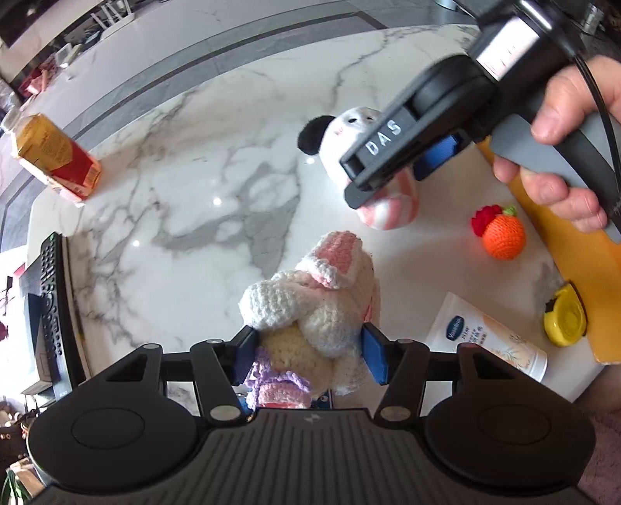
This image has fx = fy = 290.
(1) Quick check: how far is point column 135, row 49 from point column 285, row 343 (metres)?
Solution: Estimated: 1.620 m.
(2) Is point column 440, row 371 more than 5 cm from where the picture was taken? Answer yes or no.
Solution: yes
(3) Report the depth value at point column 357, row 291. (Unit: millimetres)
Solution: I'd estimate 152 mm.
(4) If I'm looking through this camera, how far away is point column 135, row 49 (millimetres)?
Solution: It's about 957 mm away.
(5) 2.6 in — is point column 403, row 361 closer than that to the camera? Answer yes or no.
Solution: no
